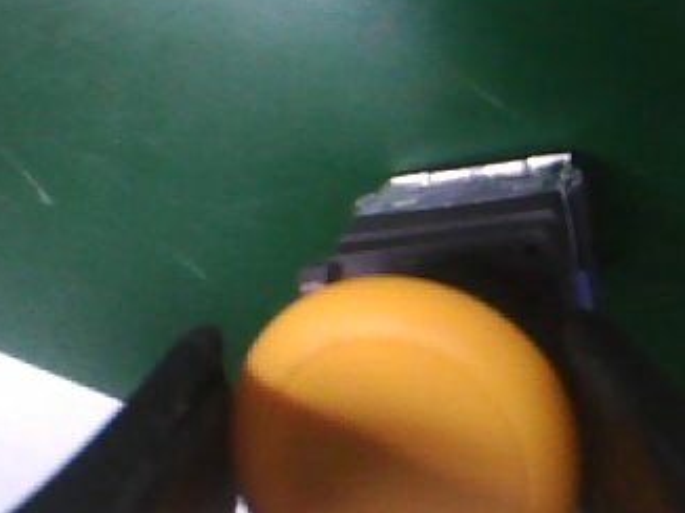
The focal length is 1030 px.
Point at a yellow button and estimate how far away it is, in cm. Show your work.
Pixel: (406, 438)
Edges: (234, 448), (576, 448)
Apparent size = 576 - 234 = 342 px
Actual size ≈ 3.3 cm
Distance = focal length × actual size / apparent size = 1030 × 3.3 / 342 = 9.9 cm
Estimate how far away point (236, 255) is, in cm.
18.9
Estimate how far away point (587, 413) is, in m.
0.098
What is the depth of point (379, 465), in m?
0.098
